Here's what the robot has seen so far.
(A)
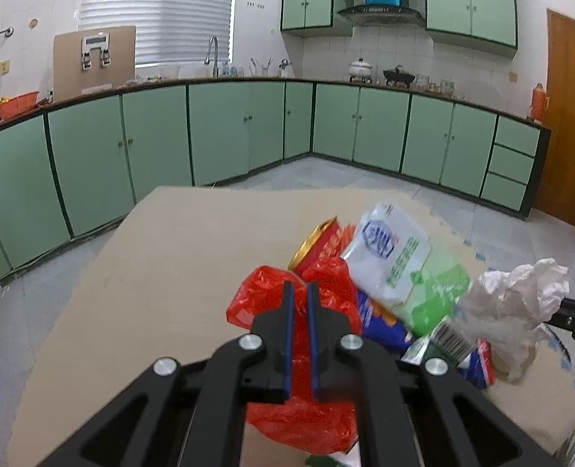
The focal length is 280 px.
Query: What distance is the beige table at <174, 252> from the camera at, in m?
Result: about 0.368 meters
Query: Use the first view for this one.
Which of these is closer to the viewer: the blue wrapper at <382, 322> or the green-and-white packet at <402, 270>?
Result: the blue wrapper
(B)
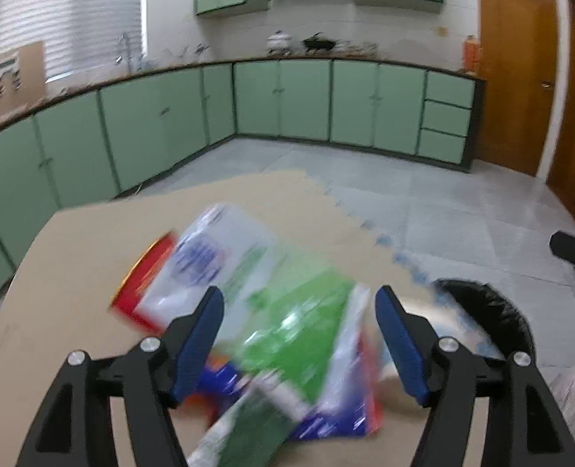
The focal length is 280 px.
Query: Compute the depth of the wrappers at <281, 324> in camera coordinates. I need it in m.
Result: about 0.198 meters
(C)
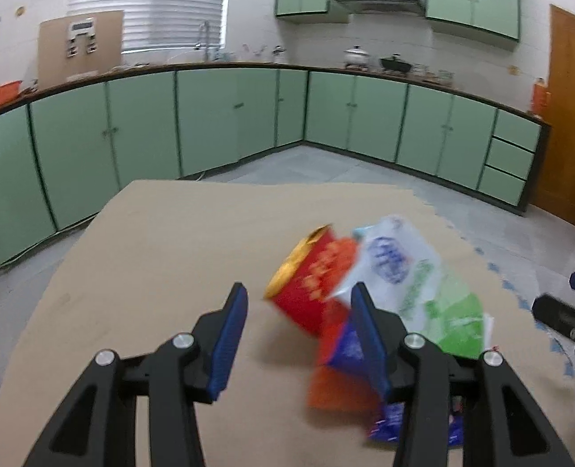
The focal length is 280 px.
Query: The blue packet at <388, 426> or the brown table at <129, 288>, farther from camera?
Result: the brown table
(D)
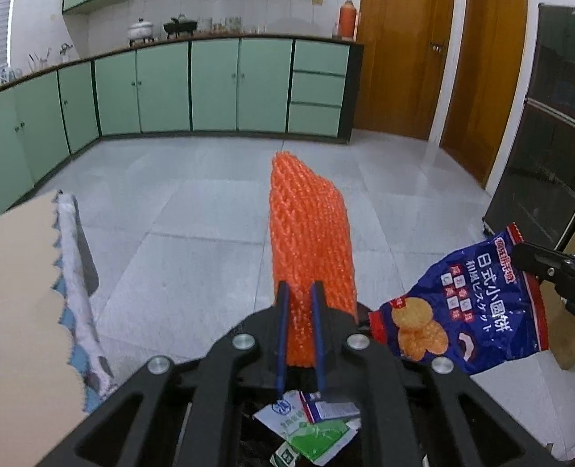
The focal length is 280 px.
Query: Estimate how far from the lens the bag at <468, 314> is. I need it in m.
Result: about 0.145 meters
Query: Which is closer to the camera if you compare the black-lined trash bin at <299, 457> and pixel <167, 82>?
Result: the black-lined trash bin at <299, 457>
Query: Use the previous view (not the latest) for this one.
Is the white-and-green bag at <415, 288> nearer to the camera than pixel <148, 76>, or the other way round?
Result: the white-and-green bag at <415, 288>
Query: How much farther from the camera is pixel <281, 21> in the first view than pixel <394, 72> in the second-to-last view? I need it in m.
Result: 0.338 meters
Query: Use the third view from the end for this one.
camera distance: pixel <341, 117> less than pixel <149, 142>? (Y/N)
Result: N
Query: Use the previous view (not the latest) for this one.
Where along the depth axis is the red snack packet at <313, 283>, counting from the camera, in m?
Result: about 0.194 meters
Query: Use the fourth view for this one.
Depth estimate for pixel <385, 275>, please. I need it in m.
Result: about 0.925 meters
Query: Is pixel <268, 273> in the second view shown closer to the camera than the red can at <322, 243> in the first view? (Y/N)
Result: Y
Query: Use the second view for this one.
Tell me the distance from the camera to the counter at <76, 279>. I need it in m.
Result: about 0.290 meters
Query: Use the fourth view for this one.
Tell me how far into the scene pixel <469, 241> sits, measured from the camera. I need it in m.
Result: about 1.102 meters
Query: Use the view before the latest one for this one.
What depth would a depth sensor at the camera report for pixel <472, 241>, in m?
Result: about 1.291 meters
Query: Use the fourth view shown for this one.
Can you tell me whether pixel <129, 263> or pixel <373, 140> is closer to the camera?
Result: pixel <129, 263>
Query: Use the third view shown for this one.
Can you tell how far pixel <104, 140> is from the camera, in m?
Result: about 1.153 meters
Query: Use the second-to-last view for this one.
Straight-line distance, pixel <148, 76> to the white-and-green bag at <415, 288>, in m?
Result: about 1.591 meters
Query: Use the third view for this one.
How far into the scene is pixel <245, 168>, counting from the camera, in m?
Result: about 2.034 meters
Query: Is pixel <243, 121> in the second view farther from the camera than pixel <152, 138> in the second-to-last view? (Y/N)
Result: Y
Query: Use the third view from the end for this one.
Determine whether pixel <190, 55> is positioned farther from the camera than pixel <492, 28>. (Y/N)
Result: Y
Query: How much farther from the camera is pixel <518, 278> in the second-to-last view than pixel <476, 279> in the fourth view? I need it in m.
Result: 0.877 meters
